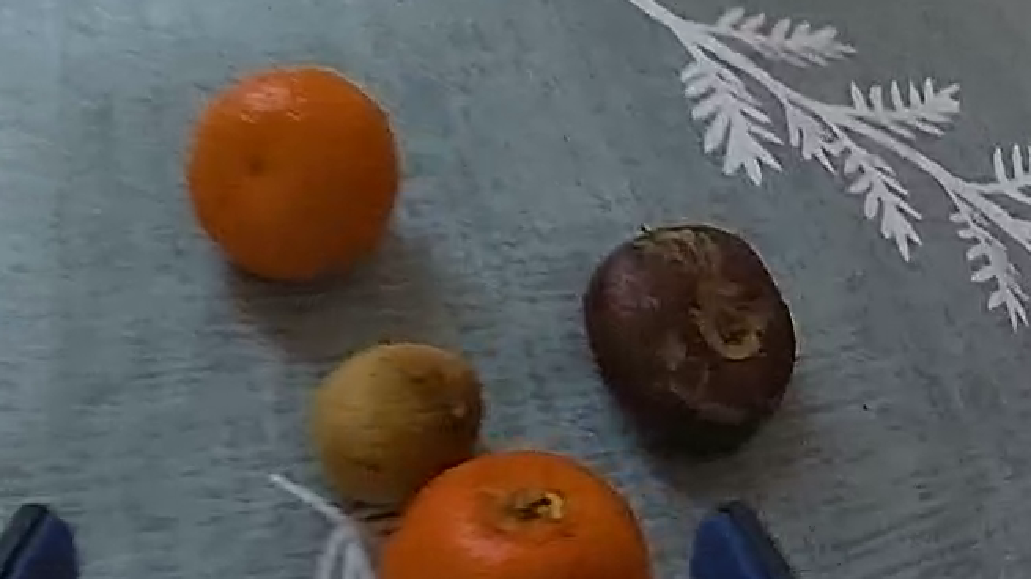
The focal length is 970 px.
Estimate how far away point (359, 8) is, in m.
0.24
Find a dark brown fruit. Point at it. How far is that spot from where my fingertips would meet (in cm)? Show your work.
Where the fingertips would meet: at (375, 517), depth ≈ 13.1 cm
Dark brown fruit: at (688, 318), depth ≈ 15.9 cm
Forward = object depth - fingertip depth = 15.9 - 13.1 = 2.8 cm
Right of the fingertips ≈ 5.3 cm
Down from the fingertips ≈ -2.6 cm
Total distance = sqrt(forward^2 + right^2 + down^2) = sqrt(2.8^2 + 5.3^2 + (-2.6)^2) = 6.5 cm
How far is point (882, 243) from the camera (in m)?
0.20
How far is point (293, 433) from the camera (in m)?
0.16
